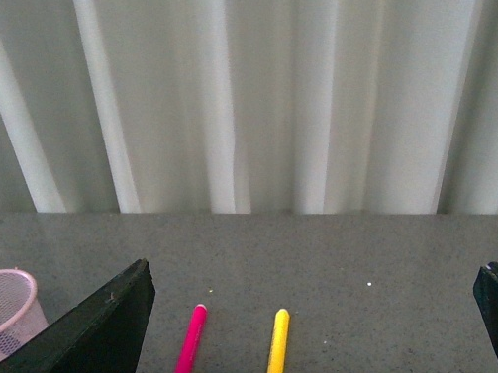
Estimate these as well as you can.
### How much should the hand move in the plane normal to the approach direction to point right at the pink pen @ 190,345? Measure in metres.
left: 0.097, down: 0.280

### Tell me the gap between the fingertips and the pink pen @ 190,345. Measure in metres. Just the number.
0.354

